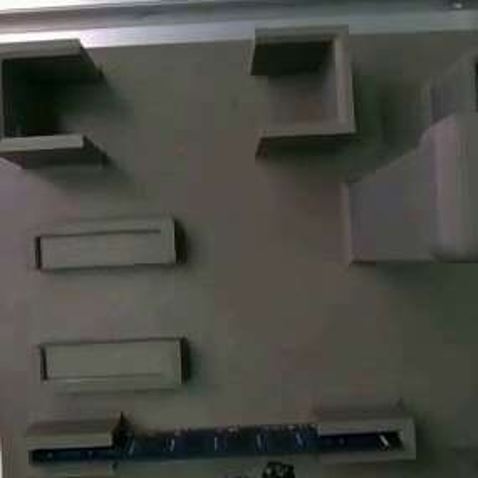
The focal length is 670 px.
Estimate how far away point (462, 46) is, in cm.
26.6
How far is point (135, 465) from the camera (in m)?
0.264
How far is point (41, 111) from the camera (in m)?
0.264
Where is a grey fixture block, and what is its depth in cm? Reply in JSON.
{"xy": [131, 240], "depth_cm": 25.5}
